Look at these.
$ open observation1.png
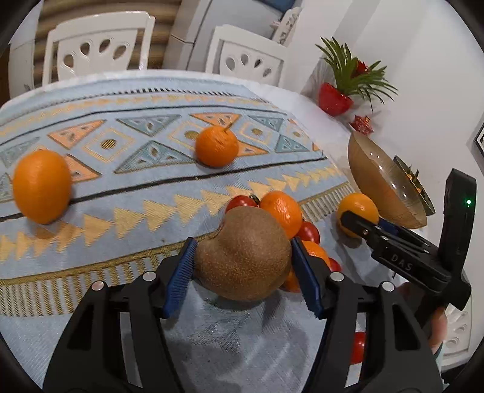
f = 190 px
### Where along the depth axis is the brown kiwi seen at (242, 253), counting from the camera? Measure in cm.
9.4 cm

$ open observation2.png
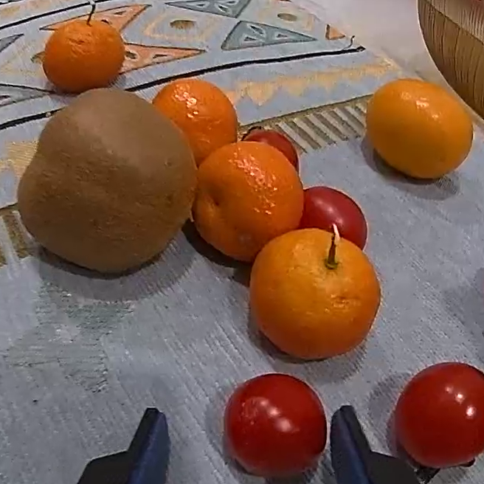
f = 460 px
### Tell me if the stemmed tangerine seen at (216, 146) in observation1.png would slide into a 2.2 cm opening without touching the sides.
no

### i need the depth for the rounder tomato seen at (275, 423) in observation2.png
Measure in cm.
11.1 cm

